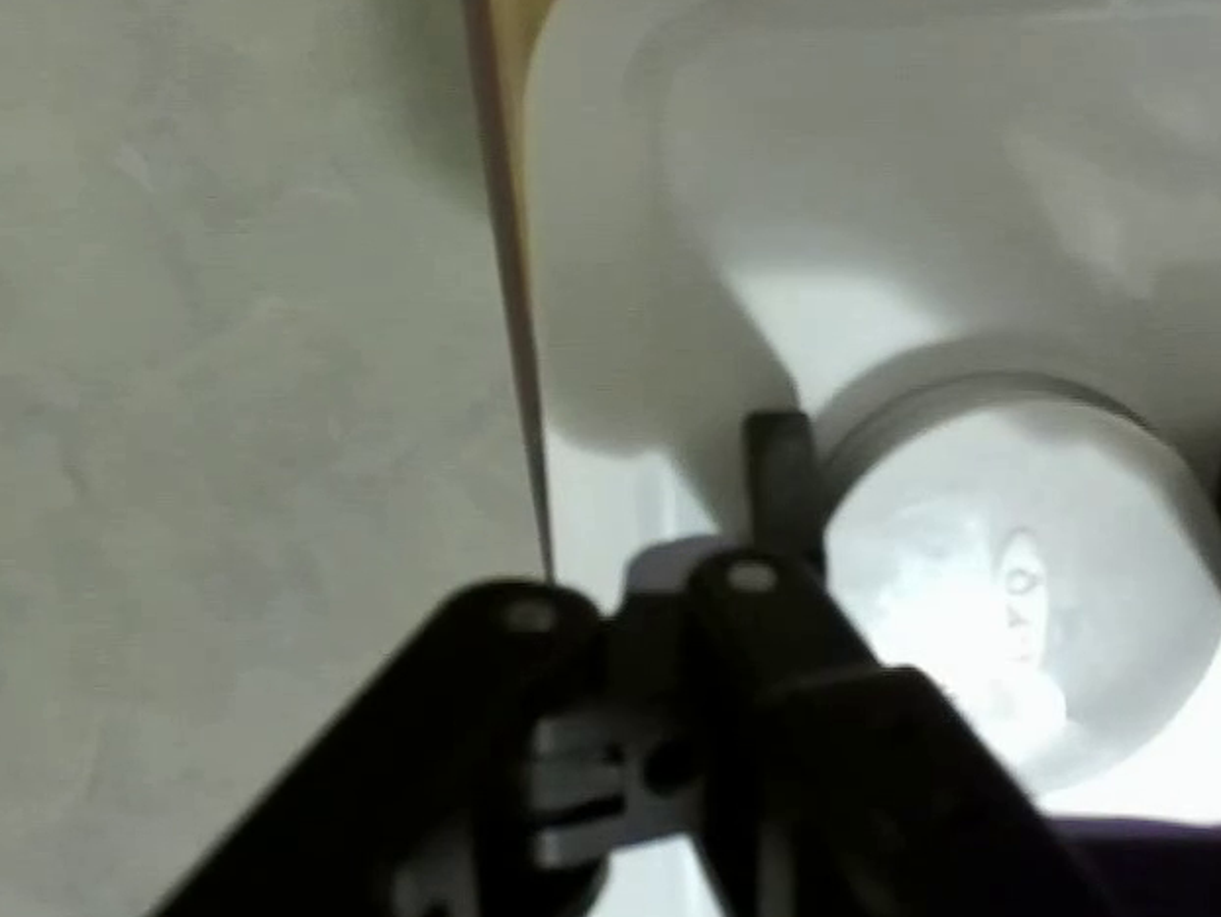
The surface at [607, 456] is 7.4 in above the table.
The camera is 13.7 in above the table.
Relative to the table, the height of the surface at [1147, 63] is 7.0 in.
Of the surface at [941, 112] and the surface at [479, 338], the surface at [941, 112] is higher.
